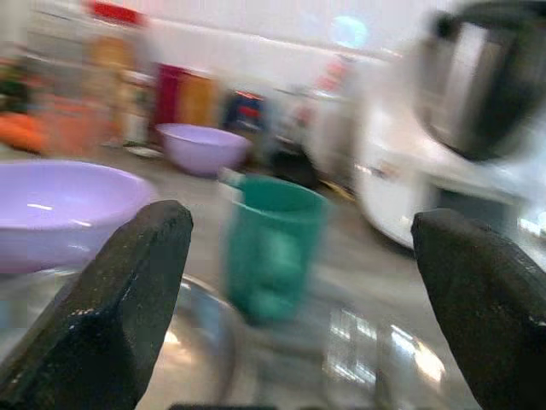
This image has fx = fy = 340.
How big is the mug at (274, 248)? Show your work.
Real size: about 11.8 cm
Opposite edges: (270, 323), (278, 179)
Size in the image = sqrt((278 - 270)^2 + (323 - 179)^2) = 144 px
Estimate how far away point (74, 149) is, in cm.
42.1
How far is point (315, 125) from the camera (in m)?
0.626
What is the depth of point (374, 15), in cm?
64.2
